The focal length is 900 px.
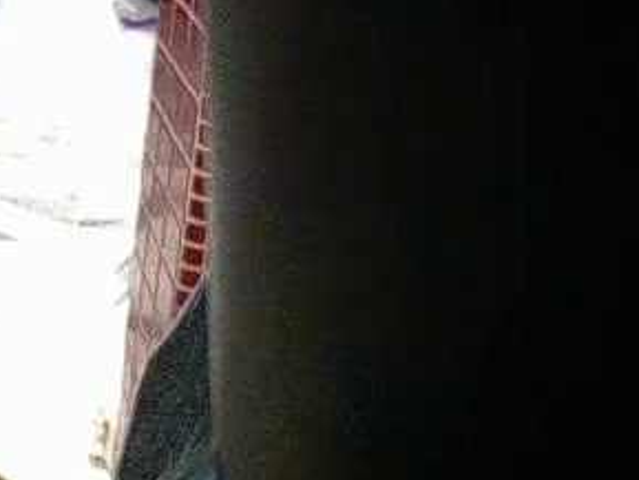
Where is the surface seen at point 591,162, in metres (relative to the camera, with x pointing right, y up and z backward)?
(0.016, 0.005, -0.054)

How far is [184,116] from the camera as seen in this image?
2.136 ft

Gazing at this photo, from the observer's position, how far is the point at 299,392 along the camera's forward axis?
6.7 cm

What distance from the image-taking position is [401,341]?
6.2 cm

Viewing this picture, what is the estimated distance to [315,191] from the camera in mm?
60

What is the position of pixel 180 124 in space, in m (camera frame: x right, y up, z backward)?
(-0.103, 0.086, -0.663)

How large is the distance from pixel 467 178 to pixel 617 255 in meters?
0.010

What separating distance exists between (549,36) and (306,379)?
0.098 ft

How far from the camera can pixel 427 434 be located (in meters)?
0.064

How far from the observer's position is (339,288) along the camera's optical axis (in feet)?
0.204

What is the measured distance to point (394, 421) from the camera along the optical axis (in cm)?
6.4

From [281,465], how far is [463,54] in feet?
0.113

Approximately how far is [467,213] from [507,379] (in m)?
0.012

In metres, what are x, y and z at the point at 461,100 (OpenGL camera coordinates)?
(0.009, 0.008, -0.054)

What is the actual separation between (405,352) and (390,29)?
0.022 metres

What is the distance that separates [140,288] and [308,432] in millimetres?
720

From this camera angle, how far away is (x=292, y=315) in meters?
0.065

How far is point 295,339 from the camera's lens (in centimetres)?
6.5
